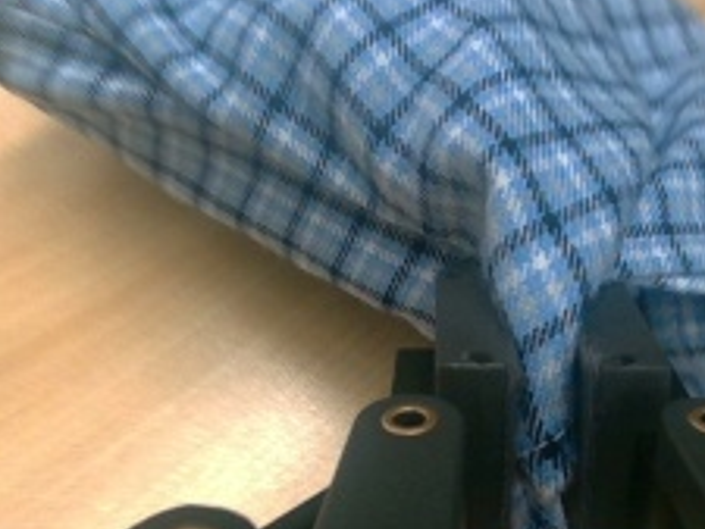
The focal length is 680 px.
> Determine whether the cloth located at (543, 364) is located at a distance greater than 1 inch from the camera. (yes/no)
yes
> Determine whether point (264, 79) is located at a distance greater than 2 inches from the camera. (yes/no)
yes
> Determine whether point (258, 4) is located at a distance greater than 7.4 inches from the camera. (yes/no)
no
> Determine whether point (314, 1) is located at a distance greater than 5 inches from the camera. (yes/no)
no
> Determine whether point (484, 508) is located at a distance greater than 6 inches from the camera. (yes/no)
no
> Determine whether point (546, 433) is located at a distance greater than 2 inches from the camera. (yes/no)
yes
